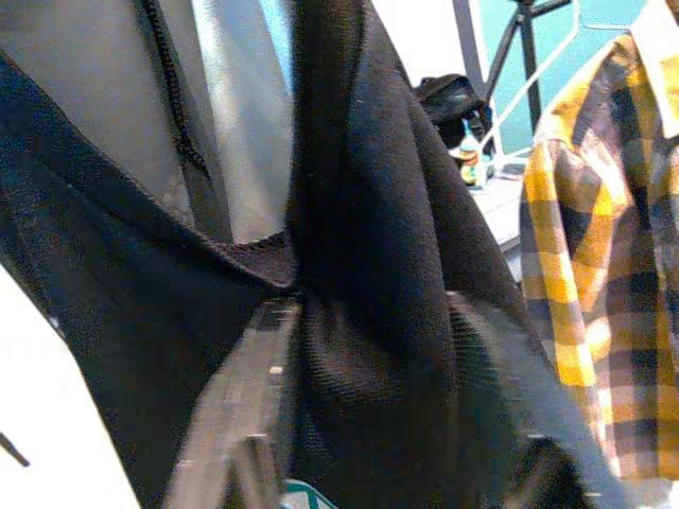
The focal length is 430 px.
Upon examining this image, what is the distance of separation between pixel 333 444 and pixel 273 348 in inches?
1.34

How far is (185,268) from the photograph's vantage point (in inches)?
4.25

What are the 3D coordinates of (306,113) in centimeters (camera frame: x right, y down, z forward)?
(-0.7, -2.7, 8.5)

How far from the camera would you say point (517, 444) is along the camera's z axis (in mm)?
65

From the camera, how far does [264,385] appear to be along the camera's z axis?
0.073 metres

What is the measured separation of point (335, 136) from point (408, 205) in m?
0.020

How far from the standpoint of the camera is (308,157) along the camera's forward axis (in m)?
0.089

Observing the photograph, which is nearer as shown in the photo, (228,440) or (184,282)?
(228,440)

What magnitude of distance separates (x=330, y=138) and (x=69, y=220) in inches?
3.04

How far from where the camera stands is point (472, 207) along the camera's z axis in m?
0.112

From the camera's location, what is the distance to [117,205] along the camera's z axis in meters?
0.107

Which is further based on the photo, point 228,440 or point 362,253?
point 362,253

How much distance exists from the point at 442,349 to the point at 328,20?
67mm

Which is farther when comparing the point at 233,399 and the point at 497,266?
the point at 497,266

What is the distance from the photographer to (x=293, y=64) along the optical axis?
0.082 meters

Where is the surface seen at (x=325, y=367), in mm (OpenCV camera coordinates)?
(-3, 26, 94)

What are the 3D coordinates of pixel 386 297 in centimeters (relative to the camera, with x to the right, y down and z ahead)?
(1.0, 1.0, 8.9)

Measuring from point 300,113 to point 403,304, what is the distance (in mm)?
44

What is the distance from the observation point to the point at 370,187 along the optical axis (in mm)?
86

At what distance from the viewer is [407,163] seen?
0.088 meters
